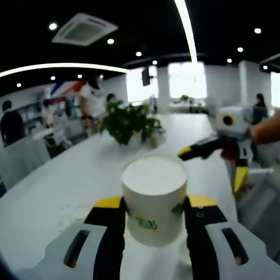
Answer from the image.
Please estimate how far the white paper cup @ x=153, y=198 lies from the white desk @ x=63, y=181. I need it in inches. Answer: ~26.4in
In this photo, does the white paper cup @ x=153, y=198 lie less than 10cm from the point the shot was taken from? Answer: Yep
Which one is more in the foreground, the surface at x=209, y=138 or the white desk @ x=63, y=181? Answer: The surface at x=209, y=138
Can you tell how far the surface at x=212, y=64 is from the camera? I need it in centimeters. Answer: ~381.6cm
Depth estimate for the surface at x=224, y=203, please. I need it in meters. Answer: ~0.304m
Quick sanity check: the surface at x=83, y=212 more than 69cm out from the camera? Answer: Nope
